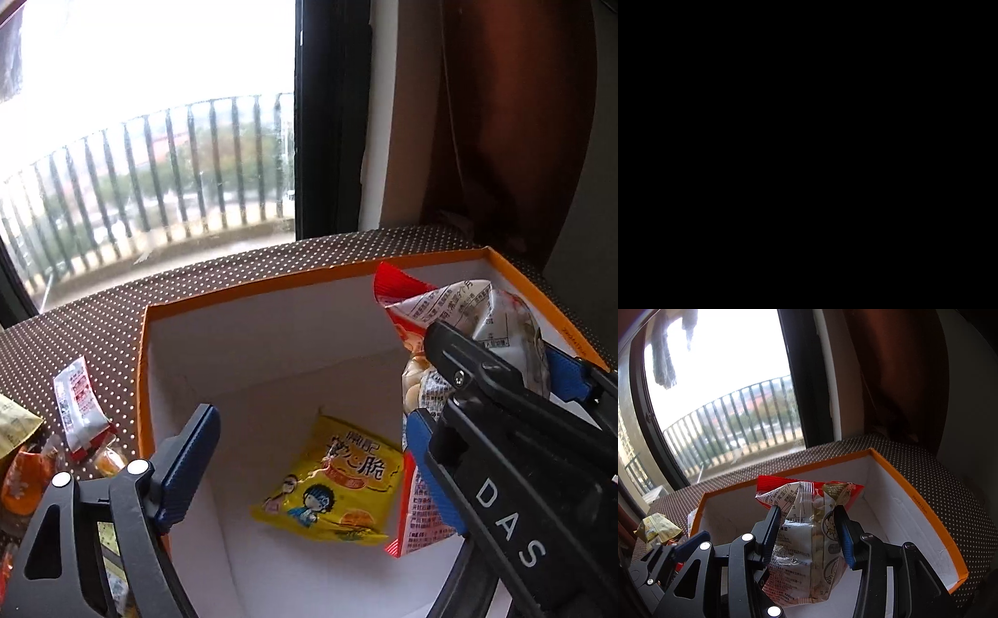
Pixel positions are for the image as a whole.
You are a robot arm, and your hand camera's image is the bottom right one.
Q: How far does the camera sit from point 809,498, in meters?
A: ~0.101 m
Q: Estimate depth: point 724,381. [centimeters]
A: ~44.0 cm
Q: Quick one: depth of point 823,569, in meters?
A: ~0.083 m
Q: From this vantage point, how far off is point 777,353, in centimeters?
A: ~43.0 cm
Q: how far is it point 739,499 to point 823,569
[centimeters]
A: ~18.4 cm
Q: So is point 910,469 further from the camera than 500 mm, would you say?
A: no
